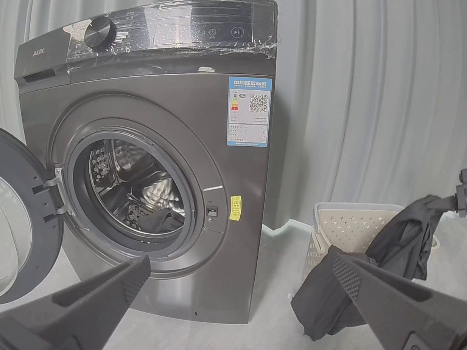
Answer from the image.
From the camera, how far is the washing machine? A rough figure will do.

31 cm

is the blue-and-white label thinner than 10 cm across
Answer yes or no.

Yes

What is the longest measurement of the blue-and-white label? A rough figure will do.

11 cm

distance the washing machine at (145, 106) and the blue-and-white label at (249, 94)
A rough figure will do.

18 cm

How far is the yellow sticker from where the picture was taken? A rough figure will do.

36 cm

